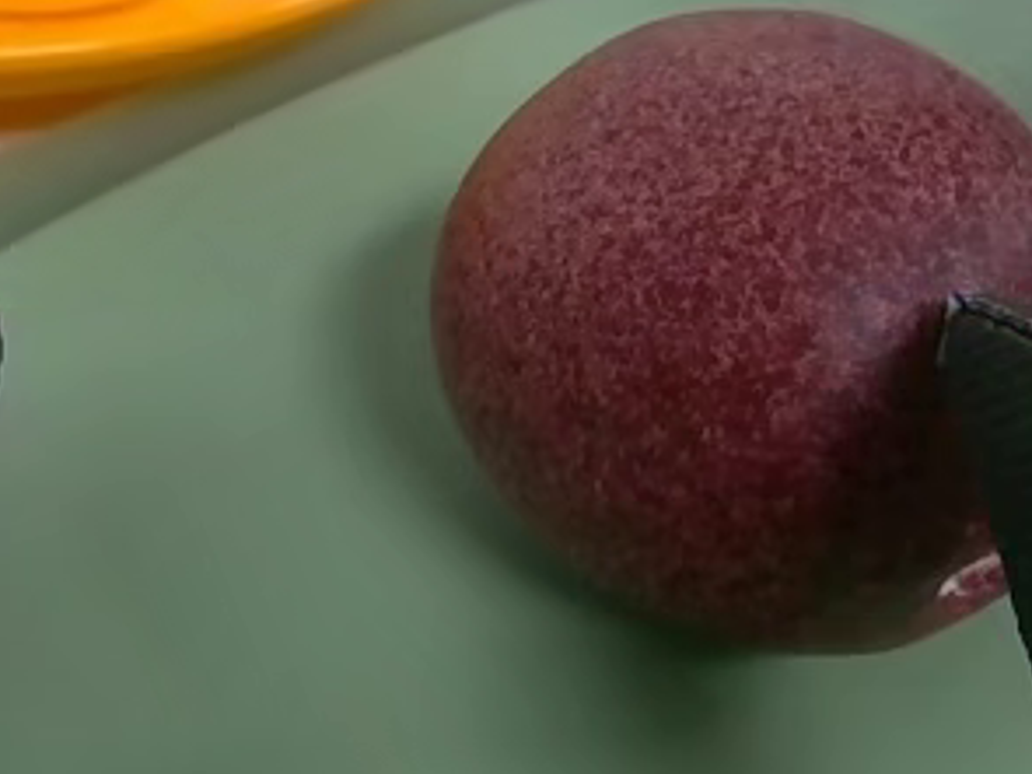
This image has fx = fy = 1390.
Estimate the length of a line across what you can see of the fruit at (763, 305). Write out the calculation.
Actual size ≈ 5.9 cm
Endpoints: (641, 606), (876, 28)
Apparent size = sqrt((876 - 641)^2 + (606 - 28)^2) = 624 px
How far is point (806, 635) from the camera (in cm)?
11.9
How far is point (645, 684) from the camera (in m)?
0.137
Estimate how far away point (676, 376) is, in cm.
11.5
